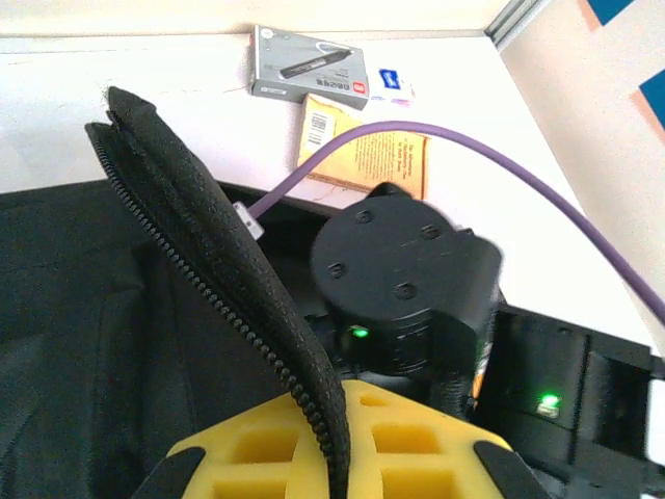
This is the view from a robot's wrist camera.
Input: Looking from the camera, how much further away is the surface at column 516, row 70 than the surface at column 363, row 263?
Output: 24.3 inches
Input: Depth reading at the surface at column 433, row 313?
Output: 5.3 inches
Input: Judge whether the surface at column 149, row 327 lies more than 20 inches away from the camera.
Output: nope
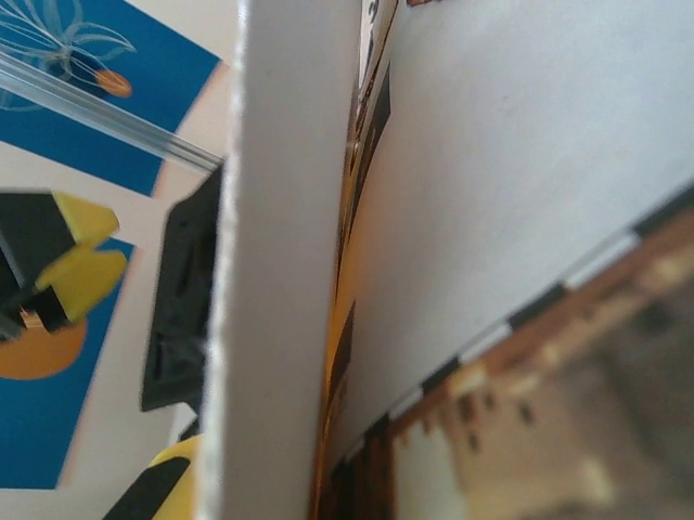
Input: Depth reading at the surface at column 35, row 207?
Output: 9.6 inches
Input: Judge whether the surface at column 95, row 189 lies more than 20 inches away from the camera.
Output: yep
